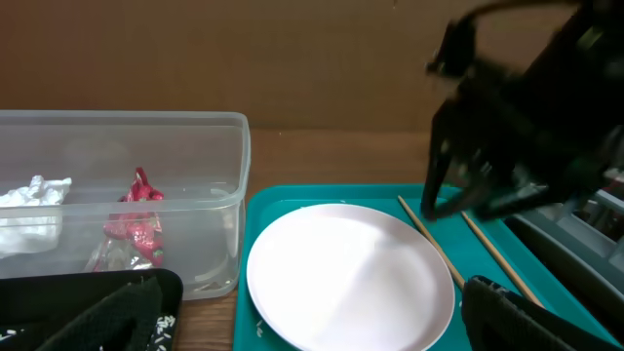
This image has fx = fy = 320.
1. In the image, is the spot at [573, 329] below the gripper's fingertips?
Yes.
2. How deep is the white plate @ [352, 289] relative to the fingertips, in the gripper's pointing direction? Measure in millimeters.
145 mm along the approach axis.
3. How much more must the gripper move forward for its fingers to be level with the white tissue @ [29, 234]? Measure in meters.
The white tissue @ [29, 234]: 0.106 m.
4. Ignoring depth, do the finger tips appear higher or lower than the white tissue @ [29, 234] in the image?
In the image, the finger tips appear lower than the white tissue @ [29, 234].
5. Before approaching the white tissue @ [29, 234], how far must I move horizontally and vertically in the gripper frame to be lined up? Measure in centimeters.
Move 19.6 cm to the left and 5.9 cm down.
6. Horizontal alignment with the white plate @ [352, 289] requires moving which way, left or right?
Going by the photo, right.
